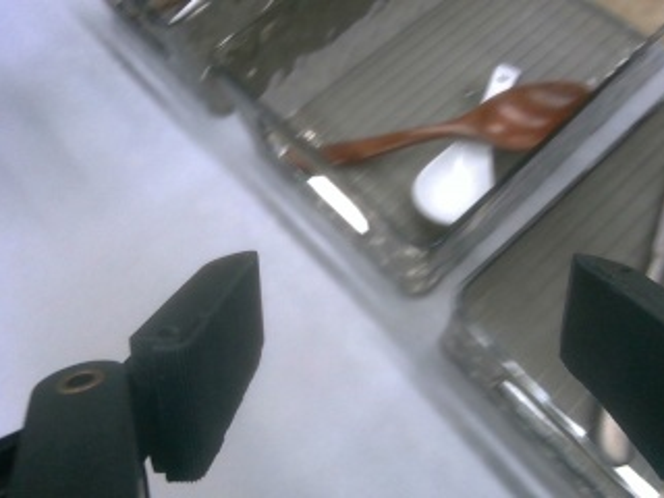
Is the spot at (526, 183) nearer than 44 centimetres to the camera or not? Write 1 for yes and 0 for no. 1
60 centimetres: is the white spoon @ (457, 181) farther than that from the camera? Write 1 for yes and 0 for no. 0
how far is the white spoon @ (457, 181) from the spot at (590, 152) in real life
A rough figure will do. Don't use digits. Nine centimetres
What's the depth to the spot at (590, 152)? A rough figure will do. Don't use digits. Twenty-six centimetres
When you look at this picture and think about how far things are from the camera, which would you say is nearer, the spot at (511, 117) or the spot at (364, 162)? The spot at (511, 117)
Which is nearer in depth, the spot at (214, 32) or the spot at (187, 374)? The spot at (187, 374)
